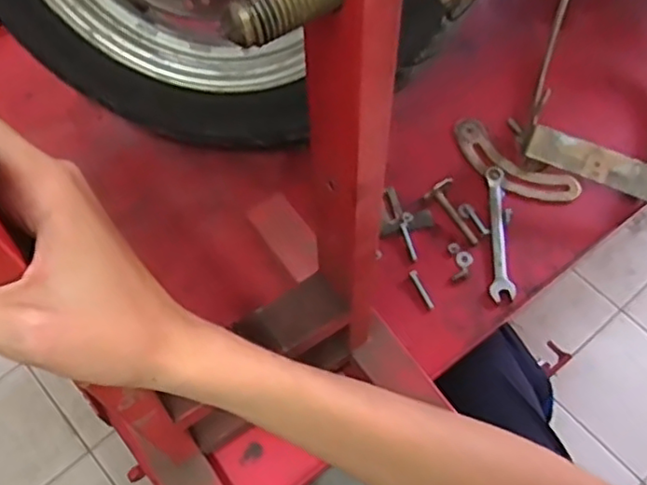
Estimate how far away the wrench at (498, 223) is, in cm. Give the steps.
Edges: (498, 166), (503, 303)
Actual size parallel to the image plane ≈ 12.3 cm
Size in the image = √((503 - 498)² + (303 - 166)²) = 137 px
Focal length ≈ 650 px
Distance from the camera = focal length · actual size / size in the image = 650 · 12.3 / 137 = 58.4 cm
